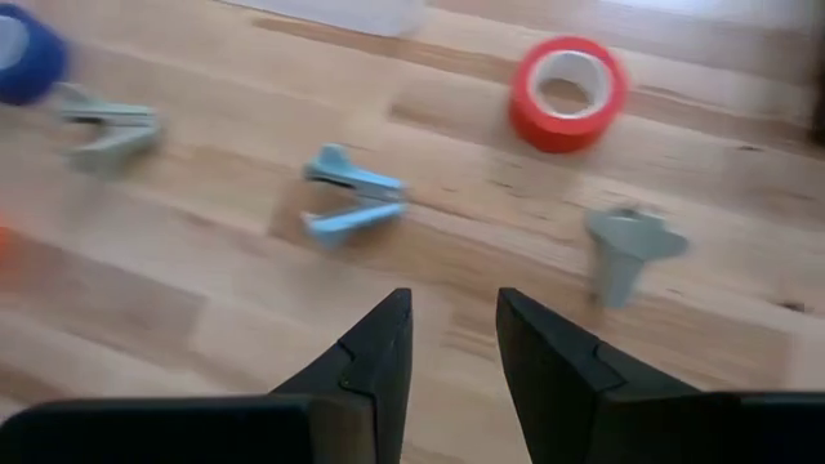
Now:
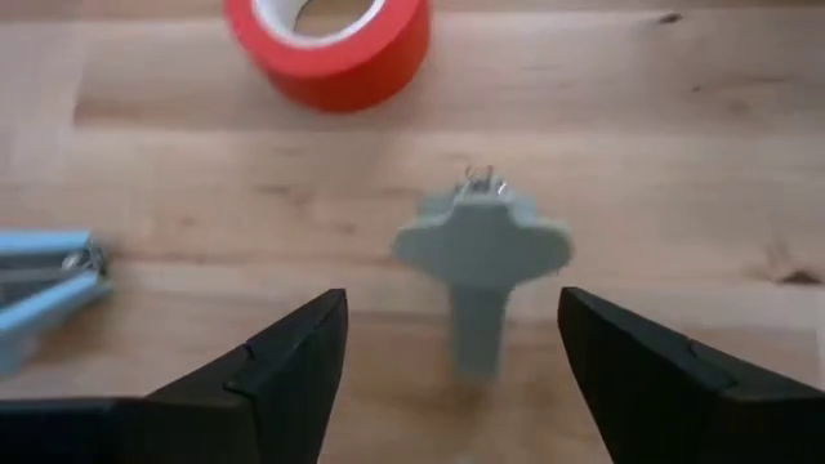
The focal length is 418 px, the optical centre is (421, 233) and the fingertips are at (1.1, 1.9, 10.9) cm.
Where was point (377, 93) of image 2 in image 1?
[575, 148]
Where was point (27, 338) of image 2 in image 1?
[354, 230]
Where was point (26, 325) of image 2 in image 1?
[361, 223]
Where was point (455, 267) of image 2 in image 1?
[625, 242]
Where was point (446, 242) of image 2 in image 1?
[630, 229]
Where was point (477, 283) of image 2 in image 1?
[632, 253]
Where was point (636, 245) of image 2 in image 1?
[705, 265]
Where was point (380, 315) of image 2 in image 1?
[550, 267]
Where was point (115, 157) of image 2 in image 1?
[411, 142]
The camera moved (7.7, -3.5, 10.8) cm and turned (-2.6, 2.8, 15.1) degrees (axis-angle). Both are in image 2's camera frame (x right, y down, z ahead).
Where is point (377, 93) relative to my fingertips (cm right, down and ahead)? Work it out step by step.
Match in image 1: (575, 148)
Lens distortion: small
Corrected for the turn = (575, 148) rotated by (2.6, -2.8, -15.1) degrees = (525, 95)
Parallax in x = 525 - 377 = 148 px
Pixels from centre = 525 - 421 = 104 px
Depth = (focal length · move right - pixels from centre · move ahead) / parallax = (418 · 7.7 - 104 · 10.8) / 148 = (3218.6 - 1123.2) / 148 = 2095.4 / 148 = 14.2 cm
Right of the camera = (x - centre x) · depth / focal length = (377 - 421) · 14.2 / 418 = -1.5 cm
Down from the camera = (y - centre y) · depth / focal length = (93 - 233) · 14.2 / 418 = -4.8 cm
From the fingertips = (right, down, depth) - fingertips = (-1.5, -4.8, 14.2) - (1.1, 1.9, 10.9) = (-2.6, -6.7, 3.3) cm
Between the fingers? no
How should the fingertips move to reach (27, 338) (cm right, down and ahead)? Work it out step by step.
Match in image 1: (354, 230)
Lens distortion: small
Corrected for the turn = (354, 230) rotated by (2.6, -2.8, -15.1) degrees = (332, 232)
Parallax in x = 332 - 27 = 305 px
Pixels from centre = 332 - 421 = -89 px
Depth = (focal length · move right - pixels from centre · move ahead) / parallax = (418 · 7.7 - (-89) · 10.8) / 305 = (3218.6 - (-961.2)) / 305 = 4179.8 / 305 = 13.7 cm
Right of the camera ≈ -13.1 cm
Down from the camera ≈ 3.5 cm
From the fingertips = (right, down, depth) - fingertips = (-13.1, 3.5, 13.7) - (1.1, 1.9, 10.9) = (-14.2, 1.6, 2.8) cm
Between the fingers? no
